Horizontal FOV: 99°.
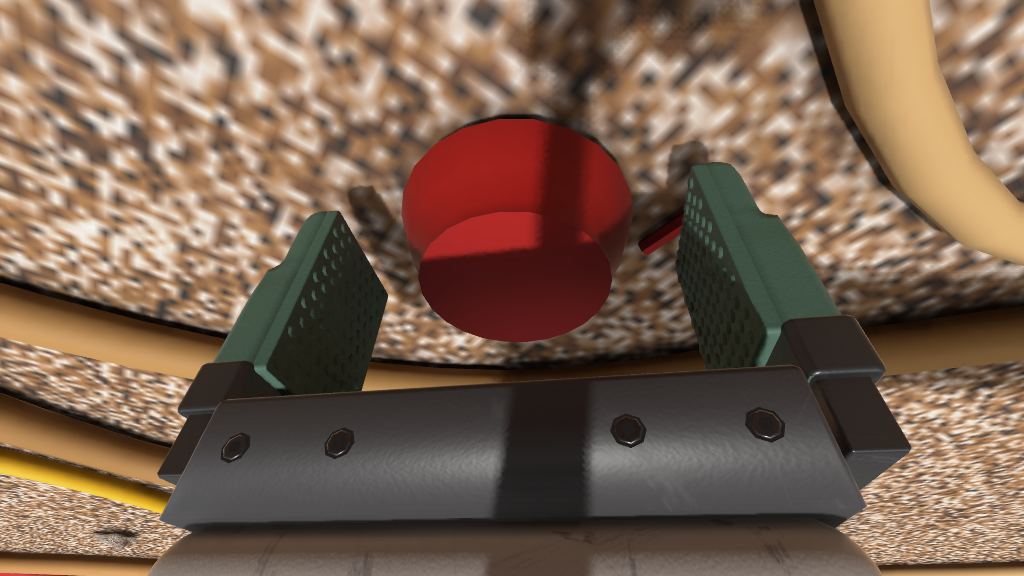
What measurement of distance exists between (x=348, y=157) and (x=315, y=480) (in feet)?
0.338

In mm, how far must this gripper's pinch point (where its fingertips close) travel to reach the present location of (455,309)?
29

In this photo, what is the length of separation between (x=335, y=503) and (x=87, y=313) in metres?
0.205

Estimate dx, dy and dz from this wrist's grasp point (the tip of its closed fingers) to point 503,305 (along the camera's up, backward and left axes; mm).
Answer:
(-20, -4, 4)

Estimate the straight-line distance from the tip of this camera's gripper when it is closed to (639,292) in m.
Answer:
0.074

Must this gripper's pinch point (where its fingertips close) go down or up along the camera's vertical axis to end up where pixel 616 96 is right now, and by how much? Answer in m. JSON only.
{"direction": "up", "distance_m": 0.038}

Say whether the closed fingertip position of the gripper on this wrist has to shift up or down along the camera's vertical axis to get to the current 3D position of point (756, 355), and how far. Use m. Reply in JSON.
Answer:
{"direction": "down", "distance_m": 0.027}

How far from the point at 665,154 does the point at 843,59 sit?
46mm

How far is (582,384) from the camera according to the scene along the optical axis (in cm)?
6.7

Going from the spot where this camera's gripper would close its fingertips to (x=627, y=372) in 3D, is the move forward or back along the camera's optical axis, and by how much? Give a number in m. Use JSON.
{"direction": "forward", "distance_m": 0.075}

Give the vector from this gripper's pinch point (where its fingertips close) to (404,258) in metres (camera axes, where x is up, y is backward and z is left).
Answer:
(-0.003, -0.039, 0.043)

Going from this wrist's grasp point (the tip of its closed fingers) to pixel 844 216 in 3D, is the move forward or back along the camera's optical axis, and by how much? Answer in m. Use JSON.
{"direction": "forward", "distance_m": 0.019}

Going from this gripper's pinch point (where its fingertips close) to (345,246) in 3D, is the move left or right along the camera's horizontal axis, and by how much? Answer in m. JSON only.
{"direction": "left", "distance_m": 0.048}

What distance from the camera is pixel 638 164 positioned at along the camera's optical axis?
13.6 centimetres

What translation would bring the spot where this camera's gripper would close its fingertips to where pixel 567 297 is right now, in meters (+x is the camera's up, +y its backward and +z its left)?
(-0.017, 0.000, -0.015)

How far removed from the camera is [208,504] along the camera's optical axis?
64mm

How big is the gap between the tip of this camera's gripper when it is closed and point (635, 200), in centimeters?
4.6

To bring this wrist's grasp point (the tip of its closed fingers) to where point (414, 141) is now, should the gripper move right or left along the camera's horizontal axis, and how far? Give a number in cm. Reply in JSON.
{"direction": "left", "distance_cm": 3.1}

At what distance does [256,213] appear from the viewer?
0.154 metres

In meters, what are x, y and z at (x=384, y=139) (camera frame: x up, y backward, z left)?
(0.045, -0.132, 0.038)
